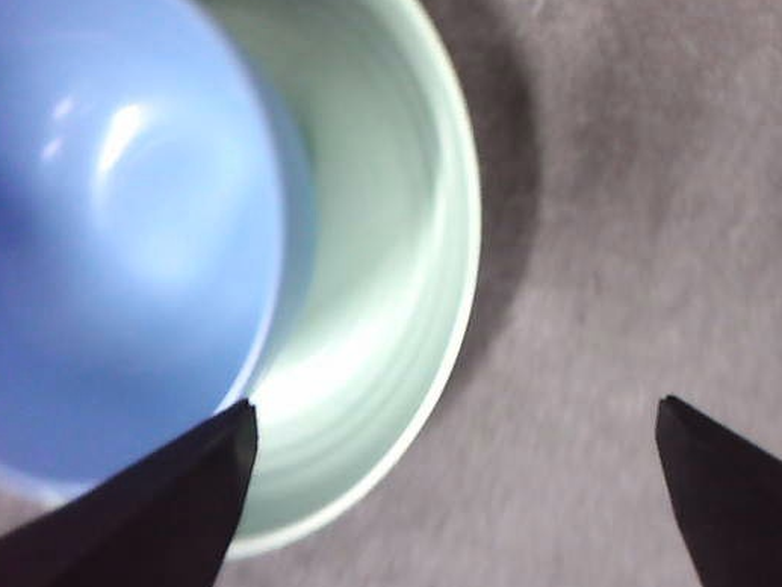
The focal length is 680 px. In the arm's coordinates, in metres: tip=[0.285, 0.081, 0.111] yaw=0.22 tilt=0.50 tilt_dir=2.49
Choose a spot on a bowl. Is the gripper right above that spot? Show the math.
Bowl: at (105, 214)
Going straight down, the gripper lands at: (550, 359)
Error right in the picture ≈ -0.155 m
Error up in the picture ≈ 0.044 m
Picture right, in the arm's axes = (cos(yaw), sin(yaw)) = (cos(0.22), sin(0.22)) = (0.976, 0.218)
Picture up, in the arm's axes = (-sin(yaw), cos(yaw)) = (-0.218, 0.976)
Move = error right * picture right + error up * picture up = -0.155 * (0.976, 0.218) + 0.044 * (-0.218, 0.976) = (-0.161, 0.009) m
Target = tip + move = (0.285, 0.081) + (-0.161, 0.009) = (0.124, 0.090) m
Distance to move = sqrt((-0.161)^2 + 0.009^2) = 0.161 m
Lined up (within 0.02 m)? 0.161 >= 0.02, so no
